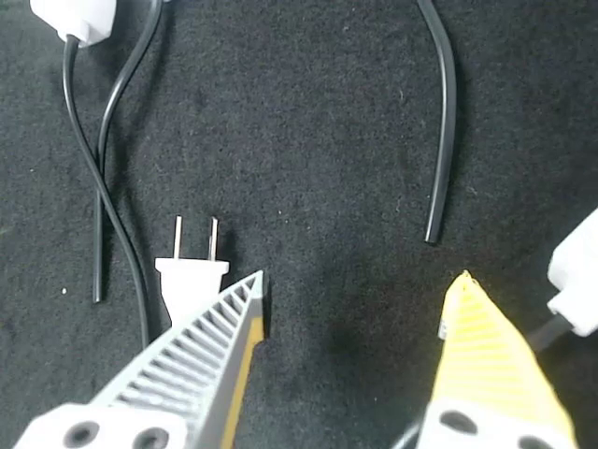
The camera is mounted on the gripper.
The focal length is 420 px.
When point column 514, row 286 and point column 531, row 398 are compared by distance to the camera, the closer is point column 531, row 398.
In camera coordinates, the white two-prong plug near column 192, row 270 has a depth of 14.4 centimetres.
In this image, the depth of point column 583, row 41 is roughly 14.2 centimetres.
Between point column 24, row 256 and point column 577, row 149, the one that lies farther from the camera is point column 24, row 256.
